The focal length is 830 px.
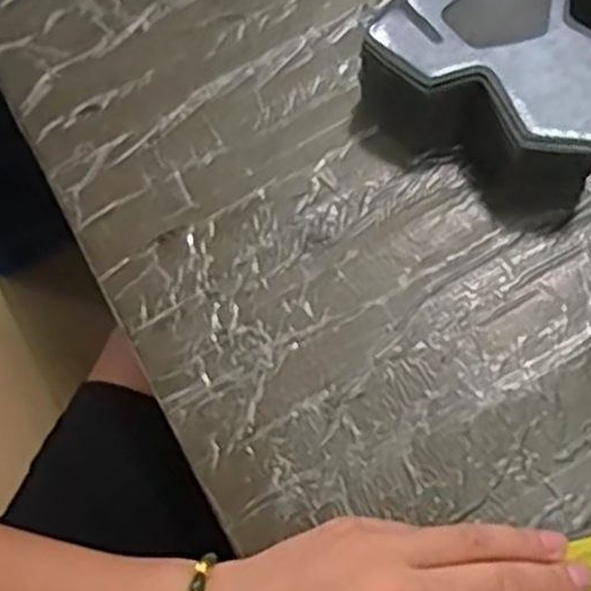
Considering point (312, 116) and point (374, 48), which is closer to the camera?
point (374, 48)

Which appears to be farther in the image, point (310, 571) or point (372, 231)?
point (372, 231)

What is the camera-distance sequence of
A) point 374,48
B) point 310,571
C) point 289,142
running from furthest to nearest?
point 289,142 > point 374,48 > point 310,571

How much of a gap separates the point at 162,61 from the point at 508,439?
0.282 m

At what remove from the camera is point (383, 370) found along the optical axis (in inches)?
16.65

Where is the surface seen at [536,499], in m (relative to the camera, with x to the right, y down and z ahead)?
(0.117, 0.099, 0.400)

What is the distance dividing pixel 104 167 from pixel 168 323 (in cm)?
9.7

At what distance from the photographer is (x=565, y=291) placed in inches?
16.59

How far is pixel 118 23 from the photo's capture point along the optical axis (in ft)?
1.597

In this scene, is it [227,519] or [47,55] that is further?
[47,55]

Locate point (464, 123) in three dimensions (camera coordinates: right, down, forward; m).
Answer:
(0.091, -0.092, 0.438)

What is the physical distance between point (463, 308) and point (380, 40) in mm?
142

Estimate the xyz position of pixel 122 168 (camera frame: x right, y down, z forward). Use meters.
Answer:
(-0.094, -0.070, 0.464)

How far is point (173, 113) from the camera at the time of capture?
46.8cm

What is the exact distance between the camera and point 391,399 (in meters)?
0.419

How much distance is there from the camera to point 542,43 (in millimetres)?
396

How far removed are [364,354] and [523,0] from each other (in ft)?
0.643

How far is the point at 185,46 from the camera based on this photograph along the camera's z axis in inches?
18.77

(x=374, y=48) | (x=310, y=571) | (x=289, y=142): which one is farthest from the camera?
(x=289, y=142)

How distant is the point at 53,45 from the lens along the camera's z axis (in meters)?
0.485

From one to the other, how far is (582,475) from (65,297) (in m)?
0.953

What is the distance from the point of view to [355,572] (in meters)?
0.318

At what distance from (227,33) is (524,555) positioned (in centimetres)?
32.0
